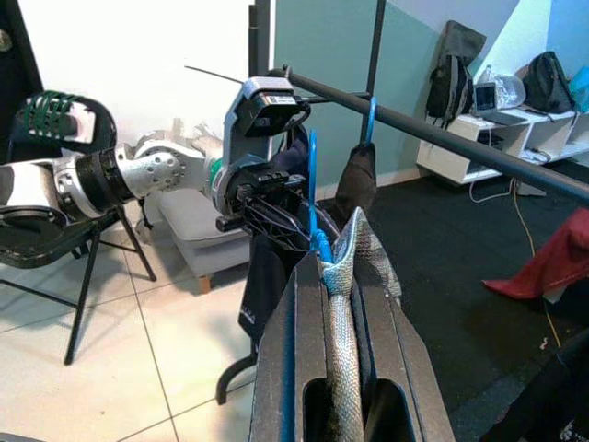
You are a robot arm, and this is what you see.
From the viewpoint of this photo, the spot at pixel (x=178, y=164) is 351 mm away.
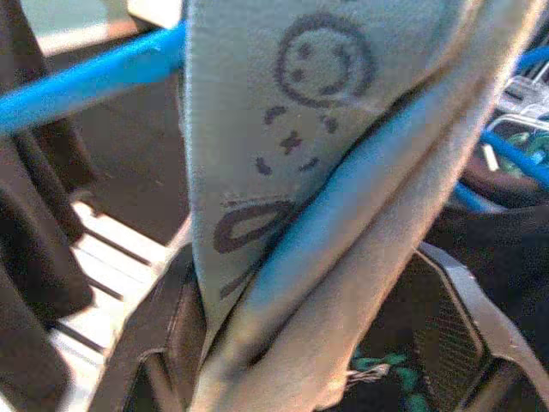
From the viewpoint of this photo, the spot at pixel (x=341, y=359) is 86 mm away.
